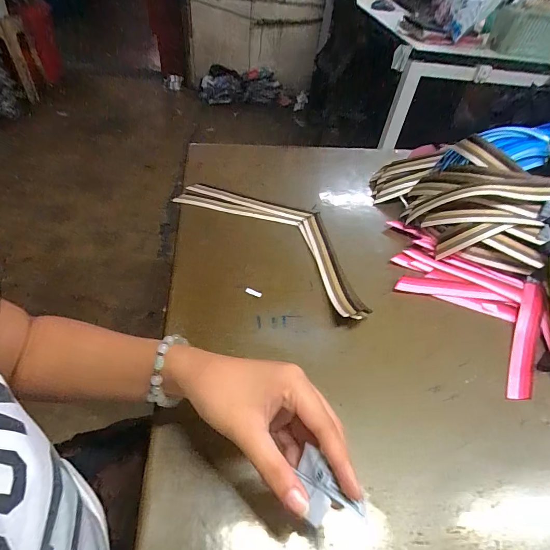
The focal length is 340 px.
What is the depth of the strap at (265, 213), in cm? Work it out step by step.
Endpoints: (187, 185), (371, 312)
Physical span: about 32.4 cm
Span in the image = sqrt((371 - 187)^2 + (312 - 185)^2) = 224 px
Distance = focal length * physical span / span in the image = 340 * 32.4 / 224 = 49.2 cm
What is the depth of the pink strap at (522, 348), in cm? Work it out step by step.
Endpoints: (534, 282), (516, 400)
Physical span: about 13.7 cm
Span in the image = sqrt((534 - 516)^2 + (400 - 282)^2) = 119 px
Distance = focal length * physical span / span in the image = 340 * 13.7 / 119 = 39.1 cm
